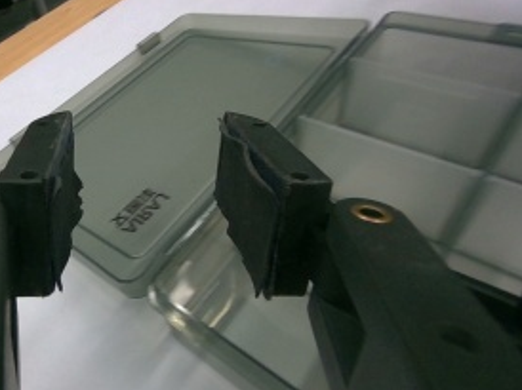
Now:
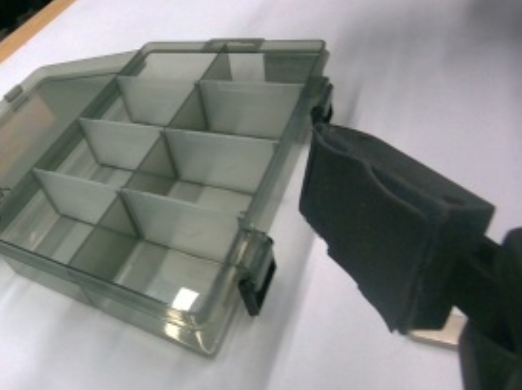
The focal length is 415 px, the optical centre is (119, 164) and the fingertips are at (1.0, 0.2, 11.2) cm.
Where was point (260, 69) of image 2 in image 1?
out of view
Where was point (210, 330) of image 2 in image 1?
out of view
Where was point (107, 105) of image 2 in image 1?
[321, 97]
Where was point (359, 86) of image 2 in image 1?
out of view
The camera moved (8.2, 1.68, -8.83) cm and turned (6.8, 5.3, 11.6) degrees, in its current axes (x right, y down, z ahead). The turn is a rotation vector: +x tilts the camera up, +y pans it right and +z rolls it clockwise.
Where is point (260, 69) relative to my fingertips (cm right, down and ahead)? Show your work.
Match in image 1: out of view, so can't triangulate
Depth ≈ 28.7 cm
Right of the camera = (x − centre x) × depth ÷ focal length = (260 − 119) × 28.7 ÷ 415 = 9.8 cm
Down from the camera = (y − centre y) × depth ÷ focal length = (69 − 164) × 28.7 ÷ 415 = -6.6 cm
From the fingertips = (right, down, depth) − fingertips = (9.8, -6.6, 28.7) − (1.0, 0.2, 11.2) = (8.8, -6.8, 17.5) cm
Would the fingertips close on that exact spot? no
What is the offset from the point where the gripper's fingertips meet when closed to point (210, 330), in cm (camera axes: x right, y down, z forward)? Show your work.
Match in image 1: out of view, so can't triangulate
Depth ≈ 15.9 cm
Right of the camera = (x − centre x) × depth ÷ focal length = (210 − 119) × 15.9 ÷ 415 = 3.5 cm
Down from the camera = (y − centre y) × depth ÷ focal length = (330 − 164) × 15.9 ÷ 415 = 6.4 cm
From the fingertips = (right, down, depth) − fingertips = (3.5, 6.4, 15.9) − (1.0, 0.2, 11.2) = (2.5, 6.2, 4.7) cm
Would the fingertips close on that exact spot? no
